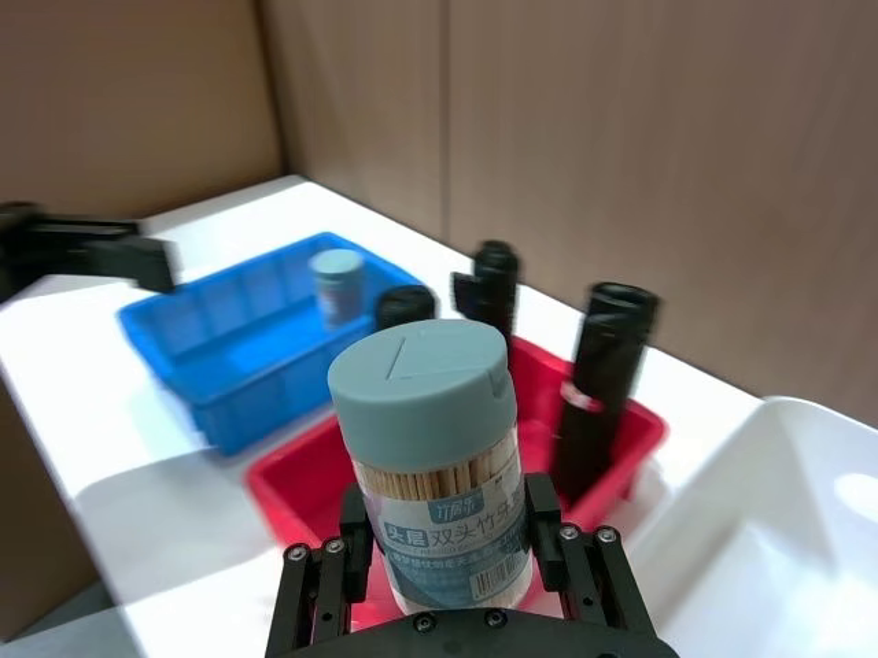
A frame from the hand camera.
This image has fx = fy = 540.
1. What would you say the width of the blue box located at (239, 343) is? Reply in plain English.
Just about 9.4 inches.
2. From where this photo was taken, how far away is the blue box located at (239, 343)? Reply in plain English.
The camera is 22.2 inches from the blue box located at (239, 343).
